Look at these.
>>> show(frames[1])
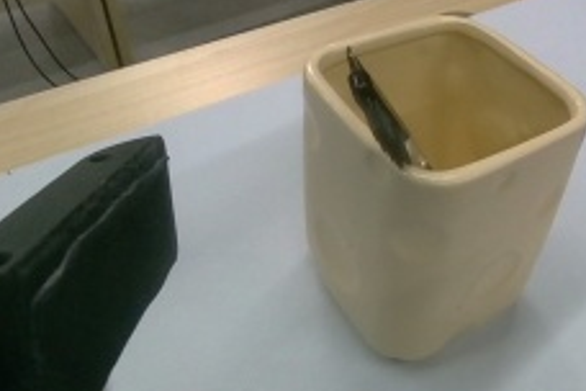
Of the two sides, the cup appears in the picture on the right.
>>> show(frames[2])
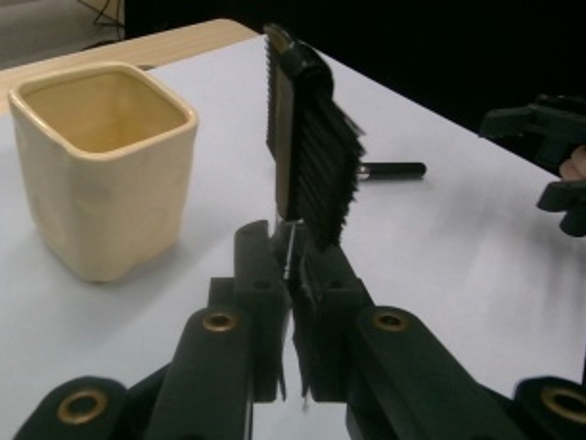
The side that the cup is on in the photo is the left.
